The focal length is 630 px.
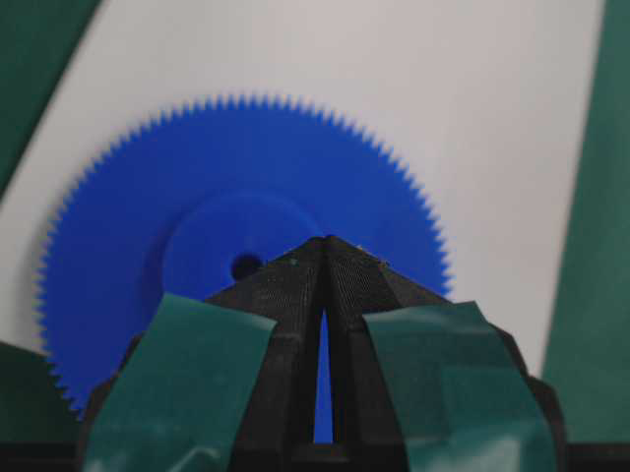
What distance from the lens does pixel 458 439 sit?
0.067 metres

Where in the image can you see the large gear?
[296, 158]
